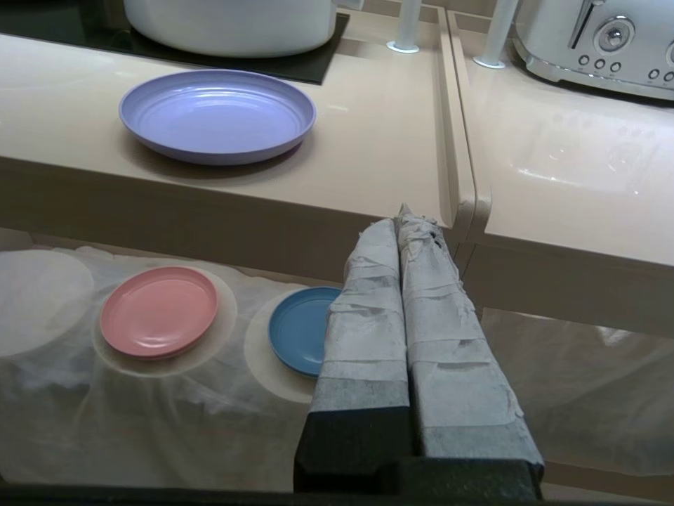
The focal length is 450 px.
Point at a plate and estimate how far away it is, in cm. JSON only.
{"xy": [217, 114], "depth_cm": 50.9}
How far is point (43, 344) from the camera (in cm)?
74.6
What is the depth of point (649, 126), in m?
0.652
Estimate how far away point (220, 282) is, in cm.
84.1
